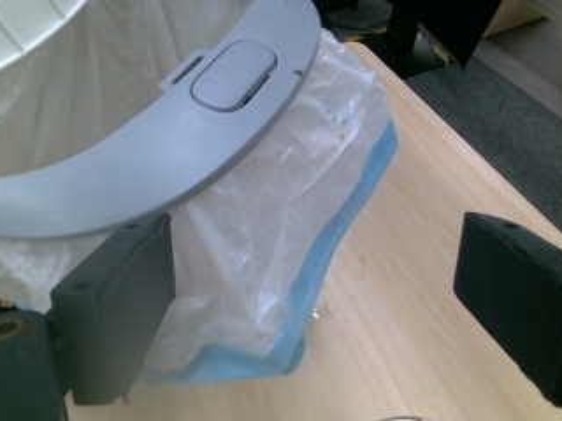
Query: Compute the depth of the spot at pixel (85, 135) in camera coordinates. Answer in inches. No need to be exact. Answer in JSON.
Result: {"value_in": 12}
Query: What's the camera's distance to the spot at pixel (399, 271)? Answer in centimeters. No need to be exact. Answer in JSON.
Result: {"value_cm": 37}
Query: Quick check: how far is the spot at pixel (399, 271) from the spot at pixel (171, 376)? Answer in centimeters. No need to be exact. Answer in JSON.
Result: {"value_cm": 24}
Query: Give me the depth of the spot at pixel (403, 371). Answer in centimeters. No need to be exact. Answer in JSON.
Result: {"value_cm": 32}
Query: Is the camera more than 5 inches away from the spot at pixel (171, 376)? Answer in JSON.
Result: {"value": true}
